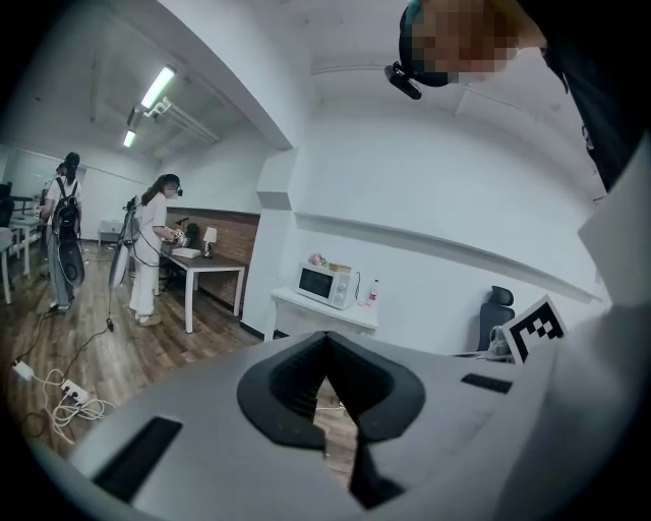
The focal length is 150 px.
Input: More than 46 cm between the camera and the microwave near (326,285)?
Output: Yes
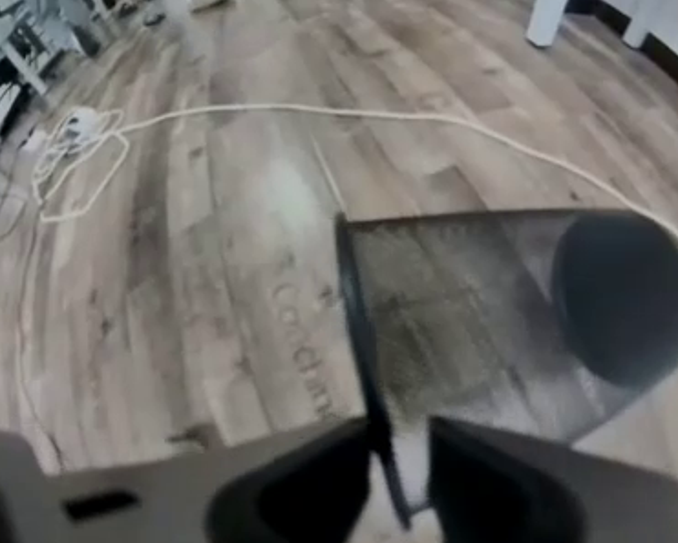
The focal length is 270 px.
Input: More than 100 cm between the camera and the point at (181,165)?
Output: No
